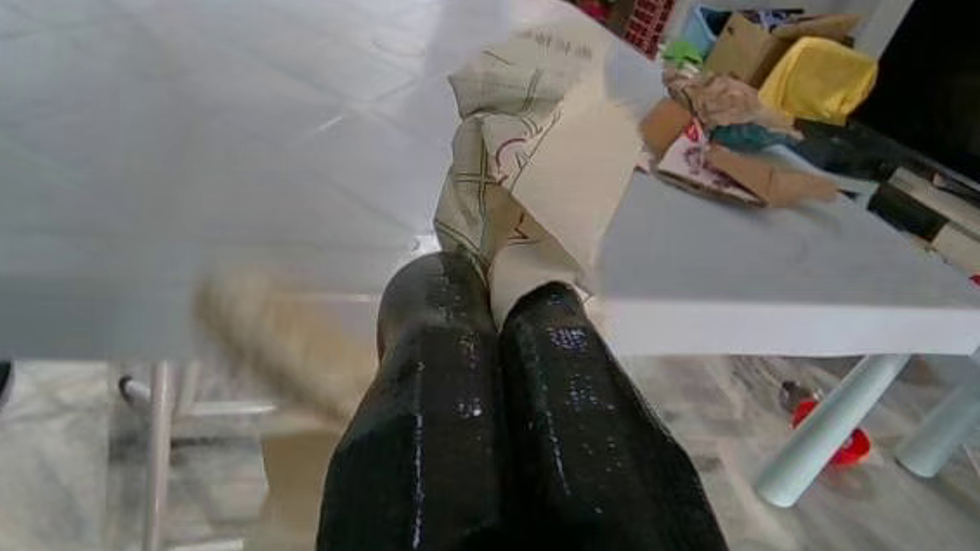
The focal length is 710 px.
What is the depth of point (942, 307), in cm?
46.8
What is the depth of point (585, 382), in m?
0.068
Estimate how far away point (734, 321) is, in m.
0.403
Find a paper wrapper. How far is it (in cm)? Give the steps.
Location: (547, 148)
Edges: (441, 199), (638, 139)
Size in the image = sqrt((638 - 441)^2 + (199 - 139)^2) = 206 px
True size: about 3.3 cm
Distance = focal length * true size / size in the image = 710 * 3.3 / 206 = 11.4 cm
